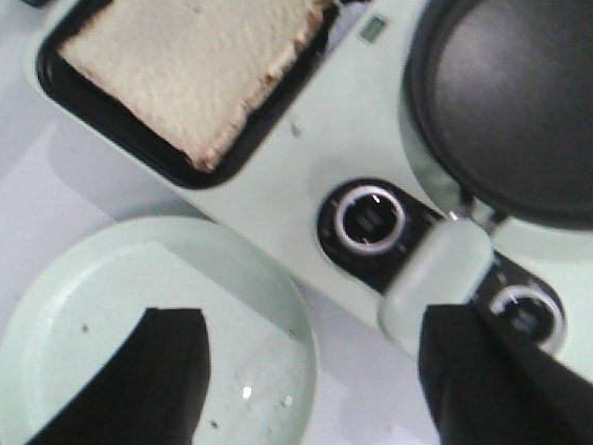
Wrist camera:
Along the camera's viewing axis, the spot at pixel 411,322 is 21.3 cm out.
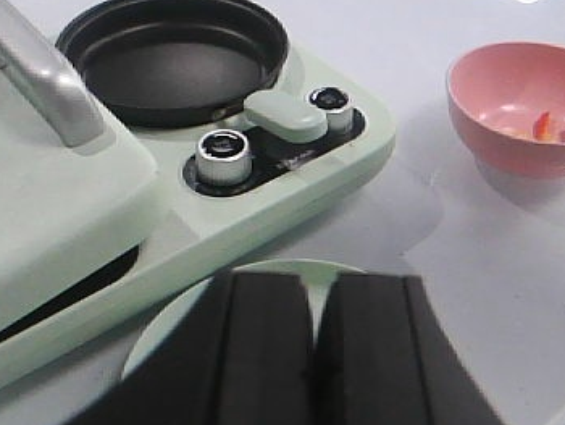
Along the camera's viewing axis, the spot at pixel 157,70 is 59.4 cm out.
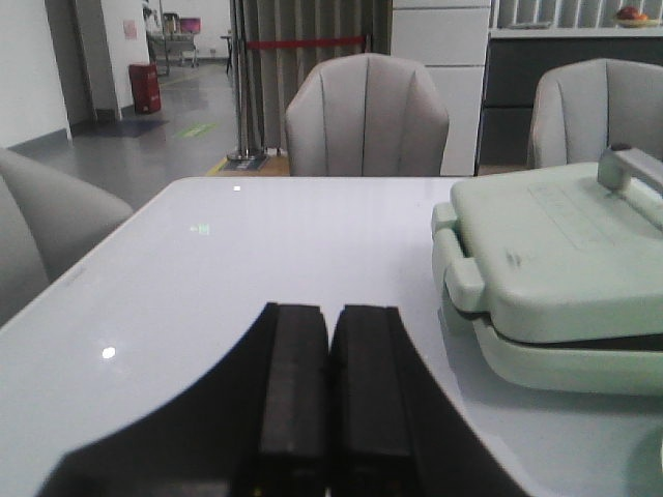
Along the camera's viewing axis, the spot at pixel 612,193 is 45.4 cm out.
